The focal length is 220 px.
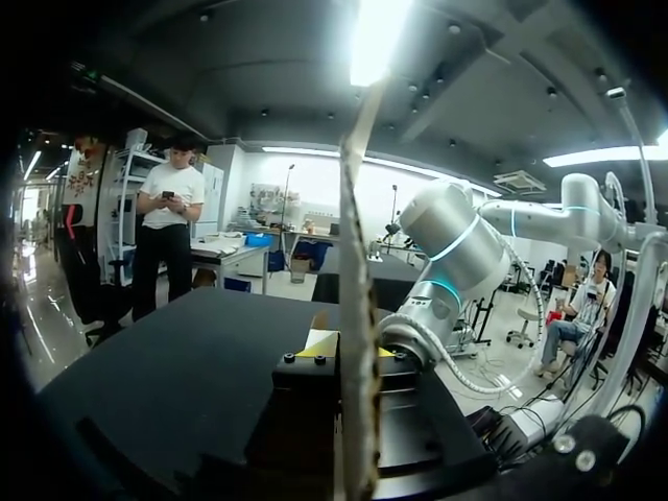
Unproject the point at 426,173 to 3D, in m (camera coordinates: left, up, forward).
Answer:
(-1.974, 2.029, 4.746)

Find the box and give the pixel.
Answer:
[357,240]

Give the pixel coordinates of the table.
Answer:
(158, 365)

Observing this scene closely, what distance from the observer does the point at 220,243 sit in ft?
4.625

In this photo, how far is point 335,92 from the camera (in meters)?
2.996

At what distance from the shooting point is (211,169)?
3226 millimetres

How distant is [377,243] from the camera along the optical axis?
14.335 feet

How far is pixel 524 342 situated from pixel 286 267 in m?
4.052

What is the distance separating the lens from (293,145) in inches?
161.90

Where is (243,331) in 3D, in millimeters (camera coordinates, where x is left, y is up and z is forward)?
(235, -171, 456)

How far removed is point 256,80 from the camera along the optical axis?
2.574 meters

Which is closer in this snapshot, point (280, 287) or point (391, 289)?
point (391, 289)

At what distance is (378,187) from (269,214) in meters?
2.488

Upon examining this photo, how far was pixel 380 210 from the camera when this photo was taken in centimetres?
472.5

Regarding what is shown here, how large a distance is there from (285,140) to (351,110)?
1.512 metres

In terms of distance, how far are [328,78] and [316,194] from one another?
2530mm

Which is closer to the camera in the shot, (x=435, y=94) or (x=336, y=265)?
(x=336, y=265)

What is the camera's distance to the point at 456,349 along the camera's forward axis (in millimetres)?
1554
